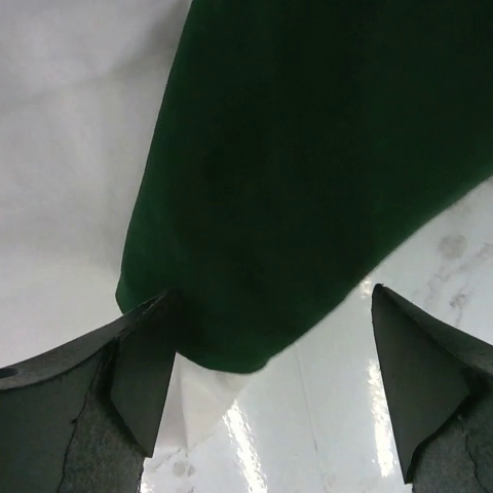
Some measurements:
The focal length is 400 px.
Would a gripper nudging the cream-white t-shirt located at (37, 186) straight to the image's closest side edge push it right or left?
A: right B: left
B
If arms enter from the left and right edges of the photo and the nearer arm always does the grasp, should the right arm take the dark green t-shirt located at (335, 153)?
A: no B: yes
B
